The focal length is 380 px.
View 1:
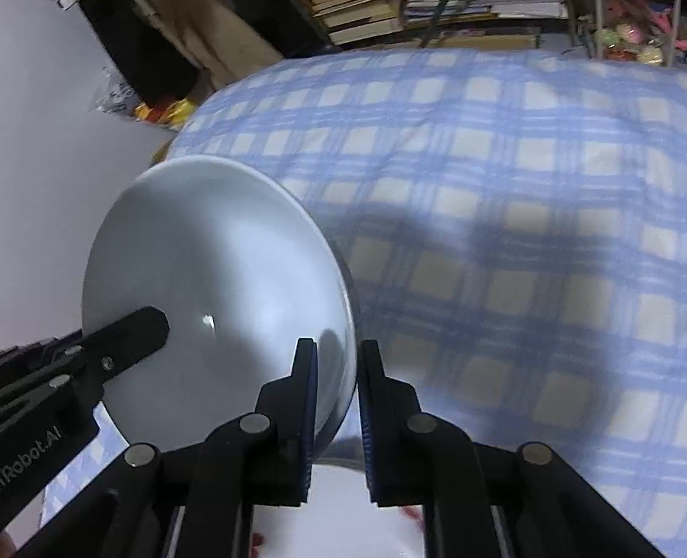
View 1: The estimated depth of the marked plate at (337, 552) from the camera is 203mm.
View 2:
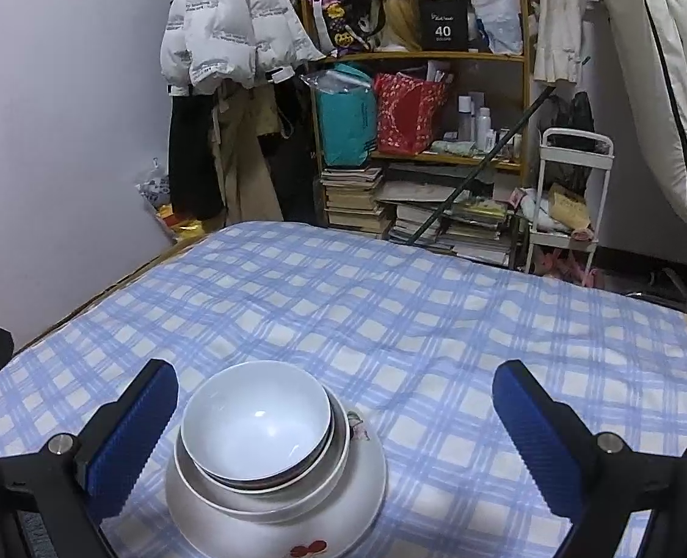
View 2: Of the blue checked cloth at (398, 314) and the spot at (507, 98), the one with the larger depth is the spot at (507, 98).
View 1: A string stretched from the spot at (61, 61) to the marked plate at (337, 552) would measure 1293mm.
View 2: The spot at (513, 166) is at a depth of 985mm.
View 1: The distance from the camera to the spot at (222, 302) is 155mm.
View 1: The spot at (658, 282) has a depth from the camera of 170mm.
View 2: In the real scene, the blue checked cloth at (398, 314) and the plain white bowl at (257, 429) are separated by 253mm, point to point.
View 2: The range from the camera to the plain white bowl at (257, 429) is 284mm.
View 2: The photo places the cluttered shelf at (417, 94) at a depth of 998mm.
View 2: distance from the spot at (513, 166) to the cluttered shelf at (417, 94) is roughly 355mm
